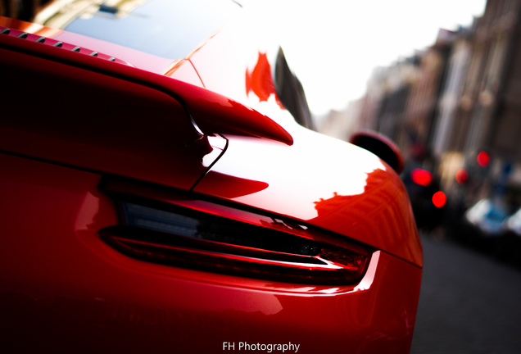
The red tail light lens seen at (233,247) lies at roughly 145.2 centimeters from the camera.
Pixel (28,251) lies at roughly 133.4 centimeters from the camera.
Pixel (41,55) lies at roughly 139.2 centimeters from the camera.
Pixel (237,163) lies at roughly 146.0 centimeters from the camera.
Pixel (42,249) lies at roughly 133.9 centimeters from the camera.
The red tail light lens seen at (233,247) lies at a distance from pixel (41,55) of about 47.3 centimeters.
